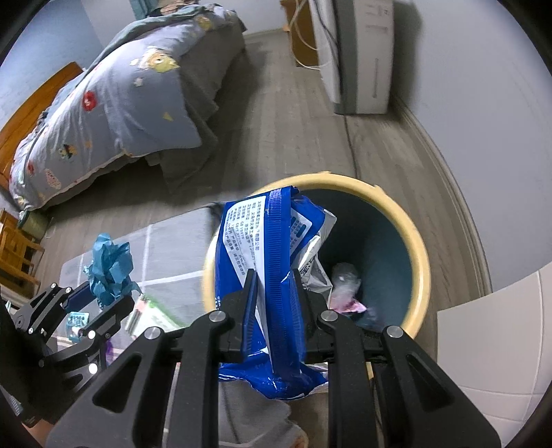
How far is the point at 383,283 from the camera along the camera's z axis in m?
0.29

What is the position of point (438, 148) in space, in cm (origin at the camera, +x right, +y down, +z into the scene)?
(51.3, -24.0, 47.8)

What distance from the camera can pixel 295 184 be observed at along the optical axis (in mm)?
273

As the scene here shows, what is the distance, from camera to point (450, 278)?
38.3 centimetres

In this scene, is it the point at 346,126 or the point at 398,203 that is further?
the point at 346,126

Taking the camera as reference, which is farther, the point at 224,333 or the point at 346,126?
the point at 346,126

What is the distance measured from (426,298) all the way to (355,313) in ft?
0.71

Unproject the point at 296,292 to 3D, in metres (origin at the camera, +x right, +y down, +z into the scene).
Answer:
(0.011, 0.031, 0.095)

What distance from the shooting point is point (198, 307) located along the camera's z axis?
0.819 feet

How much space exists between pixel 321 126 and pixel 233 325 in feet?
2.60

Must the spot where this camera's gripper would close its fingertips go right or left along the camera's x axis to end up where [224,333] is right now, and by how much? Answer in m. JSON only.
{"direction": "left", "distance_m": 0.019}

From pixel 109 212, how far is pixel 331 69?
110.3cm

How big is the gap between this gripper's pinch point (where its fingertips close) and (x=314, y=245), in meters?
0.03

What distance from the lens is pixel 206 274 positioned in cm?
23.4

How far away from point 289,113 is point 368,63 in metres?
0.40

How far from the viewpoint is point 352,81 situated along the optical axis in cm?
59.8

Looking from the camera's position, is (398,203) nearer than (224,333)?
No

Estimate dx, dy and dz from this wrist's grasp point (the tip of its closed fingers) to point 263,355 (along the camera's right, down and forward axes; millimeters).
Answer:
(-7, 42, -17)

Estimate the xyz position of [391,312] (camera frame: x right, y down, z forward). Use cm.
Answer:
(15.7, 11.4, 23.2)

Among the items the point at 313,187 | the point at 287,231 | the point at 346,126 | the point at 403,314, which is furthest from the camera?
the point at 346,126

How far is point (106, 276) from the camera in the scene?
0.12m

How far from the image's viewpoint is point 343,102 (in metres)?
0.69

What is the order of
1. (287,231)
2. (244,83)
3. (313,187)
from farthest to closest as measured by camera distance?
(244,83) → (313,187) → (287,231)

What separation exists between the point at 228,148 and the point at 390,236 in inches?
26.58

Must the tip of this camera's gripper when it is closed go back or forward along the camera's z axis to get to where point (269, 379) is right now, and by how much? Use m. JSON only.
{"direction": "back", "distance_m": 0.026}

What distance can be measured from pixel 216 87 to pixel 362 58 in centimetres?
67.7

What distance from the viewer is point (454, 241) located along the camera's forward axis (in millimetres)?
421
